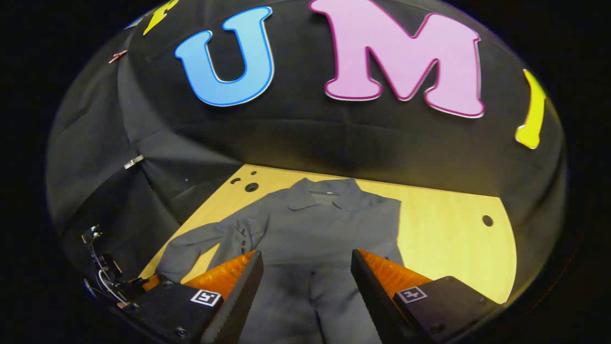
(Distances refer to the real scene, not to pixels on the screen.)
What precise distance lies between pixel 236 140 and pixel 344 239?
0.52m

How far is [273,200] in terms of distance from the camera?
0.54m

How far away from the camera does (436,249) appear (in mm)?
323

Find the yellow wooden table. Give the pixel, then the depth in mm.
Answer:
[446, 235], 348 mm

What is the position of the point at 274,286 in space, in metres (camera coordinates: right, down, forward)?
(-0.067, 0.276, 0.298)

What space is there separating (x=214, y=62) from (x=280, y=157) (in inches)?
16.94

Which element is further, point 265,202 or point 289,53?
point 265,202

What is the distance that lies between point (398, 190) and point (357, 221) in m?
0.21

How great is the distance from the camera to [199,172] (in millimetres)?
745

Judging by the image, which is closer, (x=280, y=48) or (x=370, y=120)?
(x=280, y=48)

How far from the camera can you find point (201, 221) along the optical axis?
1.647ft

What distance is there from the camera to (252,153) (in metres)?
0.66

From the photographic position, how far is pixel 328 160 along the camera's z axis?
22.06 inches

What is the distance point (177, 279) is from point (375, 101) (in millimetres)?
706

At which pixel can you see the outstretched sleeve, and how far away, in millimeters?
(194, 249), 383 millimeters

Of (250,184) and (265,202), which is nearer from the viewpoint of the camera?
(265,202)

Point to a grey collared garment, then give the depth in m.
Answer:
[325, 229], 0.433 m

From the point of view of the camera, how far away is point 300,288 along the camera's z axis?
290 millimetres

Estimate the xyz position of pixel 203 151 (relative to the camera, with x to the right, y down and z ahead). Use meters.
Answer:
(-0.462, -0.108, 0.706)

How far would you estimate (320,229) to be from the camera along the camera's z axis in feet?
1.43
